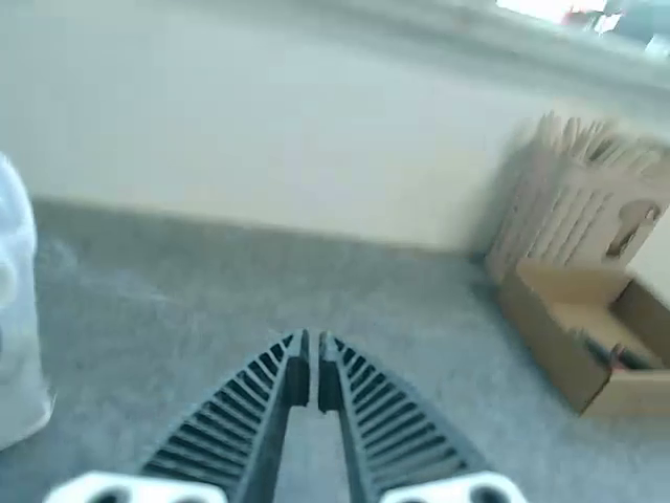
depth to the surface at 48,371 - 0.293 m
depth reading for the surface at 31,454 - 0.250 m
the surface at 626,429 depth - 0.383 m
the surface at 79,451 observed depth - 0.259 m
